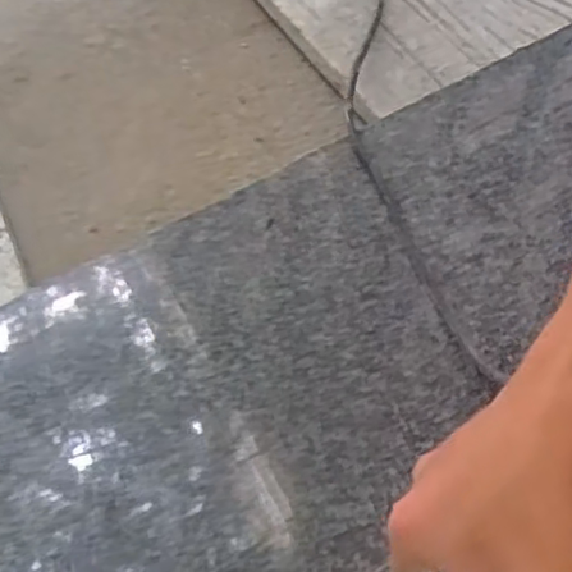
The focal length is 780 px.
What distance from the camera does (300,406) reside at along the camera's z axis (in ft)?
1.489

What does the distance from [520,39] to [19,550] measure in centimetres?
49.1

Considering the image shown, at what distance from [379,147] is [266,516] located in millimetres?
243

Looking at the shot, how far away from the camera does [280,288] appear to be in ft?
1.604

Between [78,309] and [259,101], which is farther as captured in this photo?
[259,101]

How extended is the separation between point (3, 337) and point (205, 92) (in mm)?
252

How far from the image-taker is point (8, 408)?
0.465 metres

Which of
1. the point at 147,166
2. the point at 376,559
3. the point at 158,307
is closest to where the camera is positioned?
the point at 376,559

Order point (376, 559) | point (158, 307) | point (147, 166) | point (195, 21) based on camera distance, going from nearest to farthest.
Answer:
point (376, 559)
point (158, 307)
point (147, 166)
point (195, 21)

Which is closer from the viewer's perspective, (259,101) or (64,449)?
(64,449)

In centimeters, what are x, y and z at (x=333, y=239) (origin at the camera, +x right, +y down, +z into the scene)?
(3.1, -3.1, 50.2)

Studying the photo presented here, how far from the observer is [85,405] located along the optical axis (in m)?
0.463

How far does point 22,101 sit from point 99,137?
7.4cm

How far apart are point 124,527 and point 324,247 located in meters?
0.185

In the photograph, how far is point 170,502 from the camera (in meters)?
0.437

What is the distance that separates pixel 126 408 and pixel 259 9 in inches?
14.54

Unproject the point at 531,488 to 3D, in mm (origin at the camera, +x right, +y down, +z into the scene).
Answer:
(86, 69, 279)

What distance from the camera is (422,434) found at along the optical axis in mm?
443

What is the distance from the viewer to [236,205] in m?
0.517

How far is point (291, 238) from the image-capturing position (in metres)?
0.504

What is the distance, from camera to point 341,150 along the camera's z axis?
1.744 feet

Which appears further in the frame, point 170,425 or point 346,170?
point 346,170

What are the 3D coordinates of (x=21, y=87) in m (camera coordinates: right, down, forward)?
(-0.206, -0.159, 0.637)
